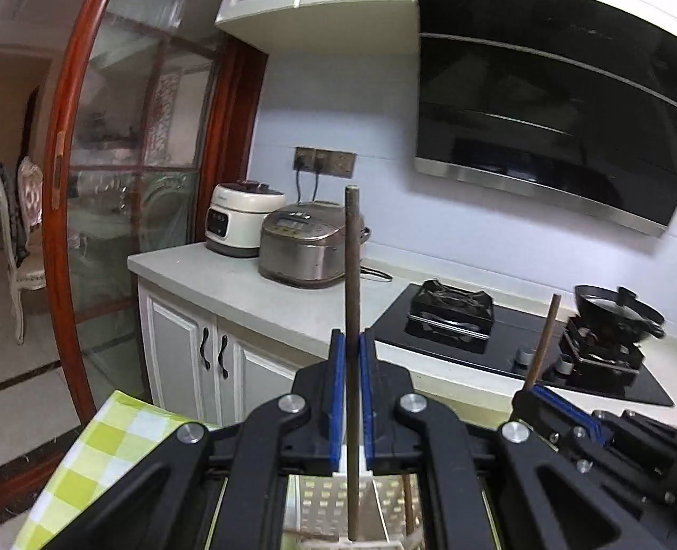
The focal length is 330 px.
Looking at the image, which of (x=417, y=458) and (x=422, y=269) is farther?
(x=422, y=269)

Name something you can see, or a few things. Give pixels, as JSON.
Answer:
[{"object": "dark chopstick", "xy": [353, 335]}]

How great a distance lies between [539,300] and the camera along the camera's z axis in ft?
3.211

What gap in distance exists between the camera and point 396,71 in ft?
3.304

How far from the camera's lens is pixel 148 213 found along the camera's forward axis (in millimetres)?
1097

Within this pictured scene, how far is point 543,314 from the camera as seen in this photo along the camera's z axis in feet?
3.092

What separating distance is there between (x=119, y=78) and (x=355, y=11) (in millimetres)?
789

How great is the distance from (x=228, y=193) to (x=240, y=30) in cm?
64.1

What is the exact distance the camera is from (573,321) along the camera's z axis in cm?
75.5

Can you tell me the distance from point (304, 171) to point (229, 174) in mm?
354

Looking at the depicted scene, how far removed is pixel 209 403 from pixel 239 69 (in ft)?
4.290

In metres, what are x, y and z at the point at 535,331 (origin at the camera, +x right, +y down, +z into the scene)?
(0.547, 0.165, 0.790)

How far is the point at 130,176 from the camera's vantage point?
3.158ft

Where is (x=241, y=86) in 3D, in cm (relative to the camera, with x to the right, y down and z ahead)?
(-43.4, -81.2, 121.9)

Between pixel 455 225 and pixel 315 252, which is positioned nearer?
pixel 315 252

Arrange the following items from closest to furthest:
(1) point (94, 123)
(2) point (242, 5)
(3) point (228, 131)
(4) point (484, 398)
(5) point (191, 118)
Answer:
(4) point (484, 398)
(1) point (94, 123)
(2) point (242, 5)
(5) point (191, 118)
(3) point (228, 131)

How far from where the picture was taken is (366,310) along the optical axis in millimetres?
817

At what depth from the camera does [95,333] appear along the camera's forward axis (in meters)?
0.957
